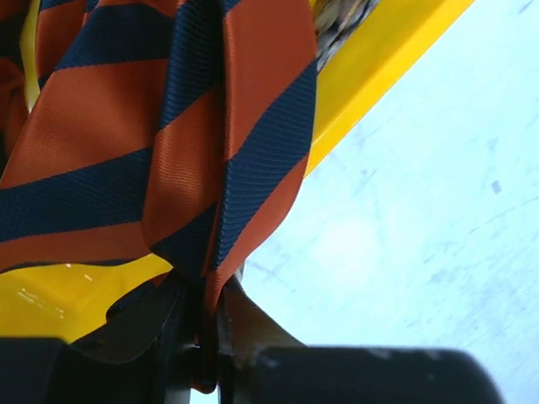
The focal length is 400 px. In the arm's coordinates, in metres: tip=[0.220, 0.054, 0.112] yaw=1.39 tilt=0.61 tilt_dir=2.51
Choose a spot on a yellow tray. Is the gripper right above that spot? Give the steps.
Yellow tray: pixel (384, 67)
Spot straight below the gripper: (165, 200)
Gap right in the picture ≈ 0.089 m
Gap up in the picture ≈ 0.072 m
Picture right, in the arm's axes = (cos(yaw), sin(yaw)) = (cos(1.39), sin(1.39)) = (0.180, 0.984)
Picture up, in the arm's axes = (-sin(yaw), cos(yaw)) = (-0.984, 0.180)
Move = gap right × picture right + gap up × picture up = 0.089 × (0.180, 0.984) + 0.072 × (-0.984, 0.180) = (-0.055, 0.101) m
Target = tip + move = (0.220, 0.054) + (-0.055, 0.101) = (0.165, 0.155) m
Length of the move = √((-0.055)² + 0.101²) = 0.115 m
Lined up (within 0.02 m)? 0.115 ≥ 0.02, so no
